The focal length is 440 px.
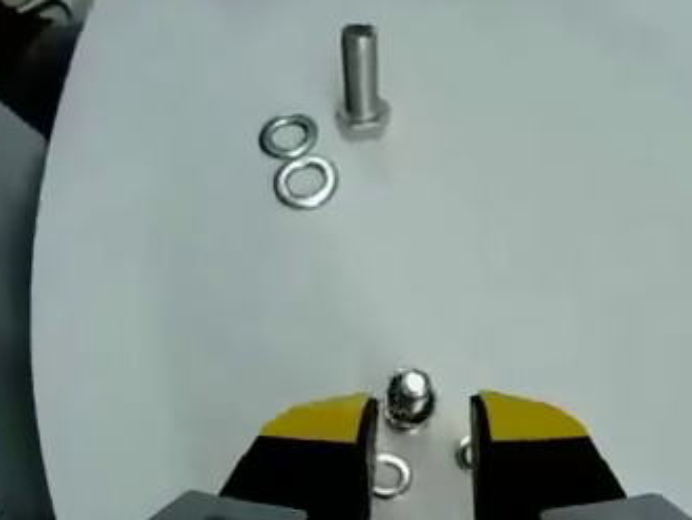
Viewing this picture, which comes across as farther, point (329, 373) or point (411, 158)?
point (411, 158)

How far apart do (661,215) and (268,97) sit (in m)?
0.264

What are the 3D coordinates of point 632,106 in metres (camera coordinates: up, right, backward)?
(0.108, 0.207, -0.260)

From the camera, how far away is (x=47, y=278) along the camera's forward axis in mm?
225

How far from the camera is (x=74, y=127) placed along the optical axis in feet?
0.946

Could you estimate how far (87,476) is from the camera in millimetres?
171

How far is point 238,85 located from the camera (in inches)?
11.50

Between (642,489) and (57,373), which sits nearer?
(642,489)

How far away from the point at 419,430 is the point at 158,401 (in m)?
0.119

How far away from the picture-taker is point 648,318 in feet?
0.612

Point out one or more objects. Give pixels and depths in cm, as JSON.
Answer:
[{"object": "tall threaded stud", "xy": [362, 83], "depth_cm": 22.8}, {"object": "washer", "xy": [392, 478], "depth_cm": 16.8}]

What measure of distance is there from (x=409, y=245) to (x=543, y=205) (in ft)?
0.261

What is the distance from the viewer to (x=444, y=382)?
186 mm

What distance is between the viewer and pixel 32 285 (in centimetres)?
22.4

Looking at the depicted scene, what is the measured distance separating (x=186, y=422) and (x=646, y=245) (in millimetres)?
253

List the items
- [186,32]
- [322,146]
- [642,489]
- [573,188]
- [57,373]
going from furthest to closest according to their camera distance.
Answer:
[186,32] → [322,146] → [573,188] → [57,373] → [642,489]

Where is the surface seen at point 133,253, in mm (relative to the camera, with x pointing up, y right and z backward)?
(0, -119, -229)

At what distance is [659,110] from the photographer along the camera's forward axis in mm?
257
